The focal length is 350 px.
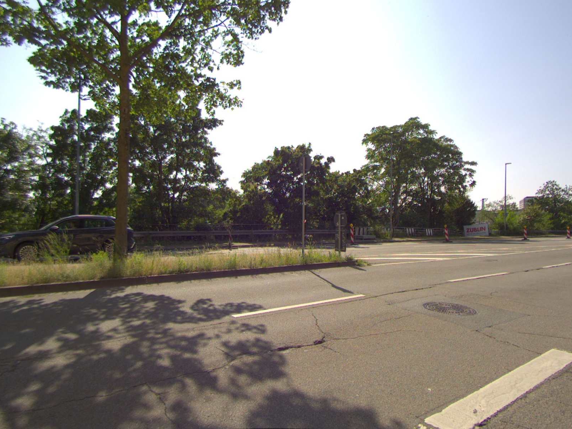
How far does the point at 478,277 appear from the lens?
8.71 meters

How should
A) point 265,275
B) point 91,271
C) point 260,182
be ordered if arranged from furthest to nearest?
point 260,182 → point 265,275 → point 91,271

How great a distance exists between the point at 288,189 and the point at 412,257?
56.7ft

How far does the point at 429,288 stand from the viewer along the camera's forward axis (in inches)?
288

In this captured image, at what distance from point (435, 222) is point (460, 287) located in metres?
43.0

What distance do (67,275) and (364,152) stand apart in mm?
39772

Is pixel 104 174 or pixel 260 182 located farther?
pixel 260 182

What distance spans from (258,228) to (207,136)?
7.41 metres

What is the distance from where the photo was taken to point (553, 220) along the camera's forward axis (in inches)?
2627

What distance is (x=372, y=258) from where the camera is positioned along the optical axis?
469 inches

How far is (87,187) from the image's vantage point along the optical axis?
805 inches

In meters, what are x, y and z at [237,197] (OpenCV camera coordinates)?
(-3.98, -1.33, 28.46)

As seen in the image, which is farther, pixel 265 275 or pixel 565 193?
pixel 565 193

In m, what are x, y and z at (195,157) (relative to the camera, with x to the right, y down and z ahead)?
(-7.03, -4.28, 27.17)

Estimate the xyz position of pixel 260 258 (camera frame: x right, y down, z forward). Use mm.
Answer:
(-709, 1164, 9708)

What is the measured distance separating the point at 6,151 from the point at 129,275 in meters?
16.4

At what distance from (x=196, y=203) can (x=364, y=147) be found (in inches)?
1011

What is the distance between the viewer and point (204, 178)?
93.1 ft

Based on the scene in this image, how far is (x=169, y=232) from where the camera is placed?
24676mm

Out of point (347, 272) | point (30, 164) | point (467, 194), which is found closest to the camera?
point (347, 272)

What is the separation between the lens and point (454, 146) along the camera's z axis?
46019 mm

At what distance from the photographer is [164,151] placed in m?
25.5

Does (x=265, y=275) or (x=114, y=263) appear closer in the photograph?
(x=114, y=263)
